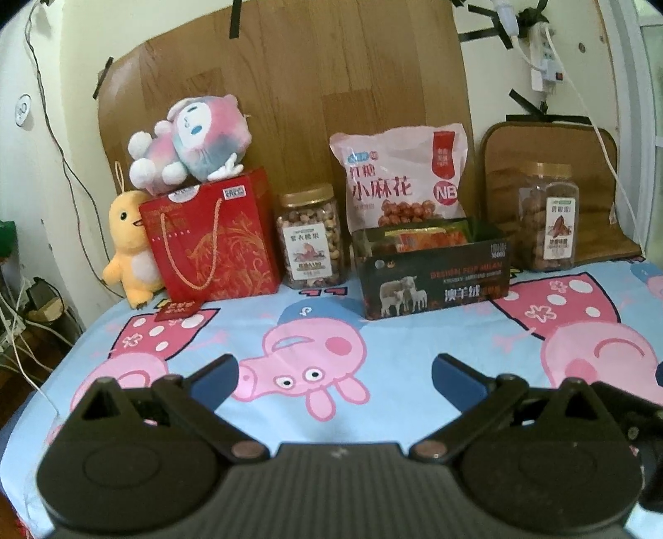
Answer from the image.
Say the depth of the yellow plush duck at 128,244.
[1] 254 millimetres
[2] 450 millimetres
Answer: [2]
From the camera, how far is the point at 163,99?
[1] 444 millimetres
[2] 883 millimetres
[3] 3488 millimetres
[4] 1755 millimetres
Answer: [1]
How much more remote from the camera is the pink snack bag at 400,178 than the cartoon-pig tablecloth at 414,356?
[1] 148 millimetres
[2] 269 millimetres
Answer: [1]
When you look at this picture and think about how far things are from the camera, which would you say is nearer, the red gift bag at 211,240 or the dark open box at 435,277?
[1] the red gift bag
[2] the dark open box
Answer: [2]
